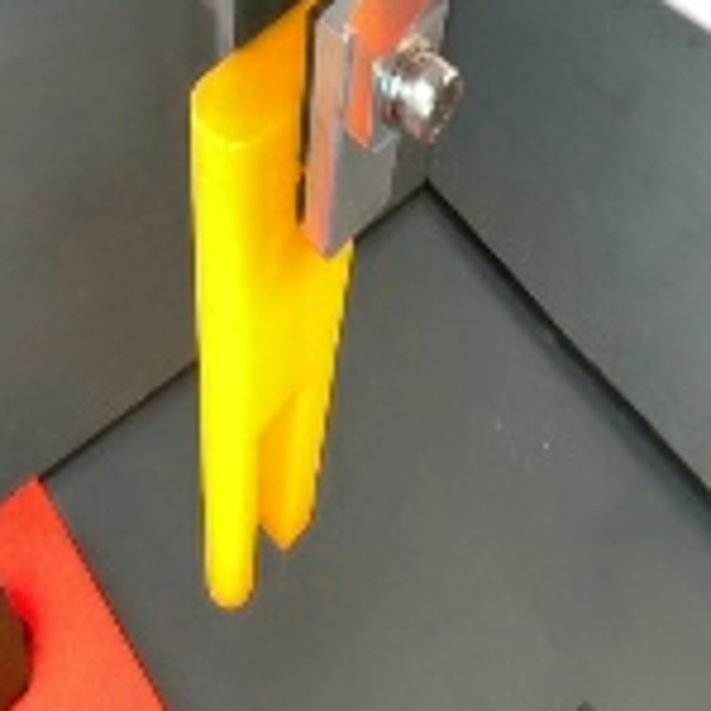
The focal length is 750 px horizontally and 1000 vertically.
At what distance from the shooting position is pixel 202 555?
1.132ft

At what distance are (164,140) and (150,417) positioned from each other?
0.105 meters

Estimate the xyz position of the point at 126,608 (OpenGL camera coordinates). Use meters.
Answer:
(-0.103, -0.086, -0.329)

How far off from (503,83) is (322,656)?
0.256 m

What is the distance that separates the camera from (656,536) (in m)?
0.377

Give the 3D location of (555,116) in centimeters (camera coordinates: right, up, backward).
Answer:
(10.7, 9.7, -41.8)

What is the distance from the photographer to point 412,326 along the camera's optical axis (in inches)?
16.34

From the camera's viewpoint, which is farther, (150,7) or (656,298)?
(656,298)

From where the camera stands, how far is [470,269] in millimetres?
437

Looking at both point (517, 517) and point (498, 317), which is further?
point (498, 317)

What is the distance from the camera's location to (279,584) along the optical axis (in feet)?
1.127

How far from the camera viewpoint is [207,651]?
32.7 centimetres

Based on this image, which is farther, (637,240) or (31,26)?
(637,240)

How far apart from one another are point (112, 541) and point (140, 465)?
3.2cm

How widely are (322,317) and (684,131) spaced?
27.9 cm

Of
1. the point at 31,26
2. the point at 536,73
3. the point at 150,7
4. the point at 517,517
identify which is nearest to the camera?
the point at 31,26

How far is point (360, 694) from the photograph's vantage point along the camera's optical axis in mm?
327

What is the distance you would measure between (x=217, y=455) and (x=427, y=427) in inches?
8.39

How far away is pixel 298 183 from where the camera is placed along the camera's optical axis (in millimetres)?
143

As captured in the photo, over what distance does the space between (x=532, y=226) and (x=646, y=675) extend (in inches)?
6.93

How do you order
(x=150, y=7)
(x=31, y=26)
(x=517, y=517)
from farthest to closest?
(x=517, y=517) > (x=150, y=7) > (x=31, y=26)

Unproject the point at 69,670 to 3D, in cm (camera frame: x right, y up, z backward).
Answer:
(-10.6, -8.7, -26.7)

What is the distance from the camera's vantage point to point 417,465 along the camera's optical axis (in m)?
0.379
